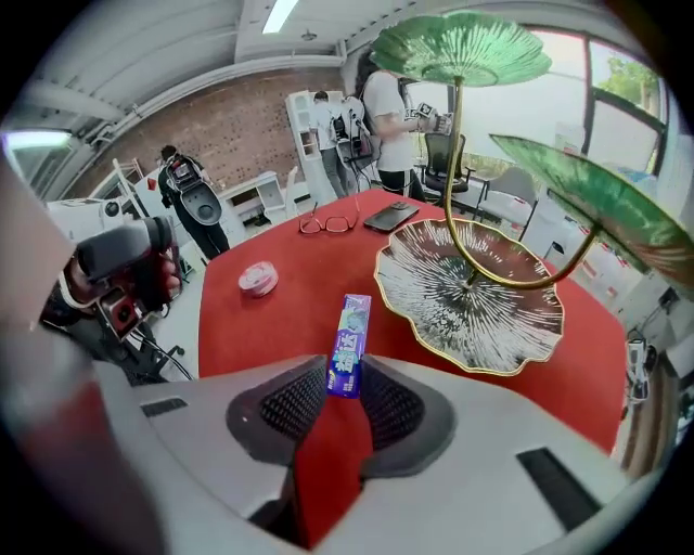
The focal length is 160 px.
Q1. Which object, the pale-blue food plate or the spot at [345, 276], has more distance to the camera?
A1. pale-blue food plate not visible

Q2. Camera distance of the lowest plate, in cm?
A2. 18.7

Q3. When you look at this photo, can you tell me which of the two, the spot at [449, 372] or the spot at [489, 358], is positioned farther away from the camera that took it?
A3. spot at [449, 372]

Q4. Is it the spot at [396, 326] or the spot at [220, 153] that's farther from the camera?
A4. spot at [220, 153]

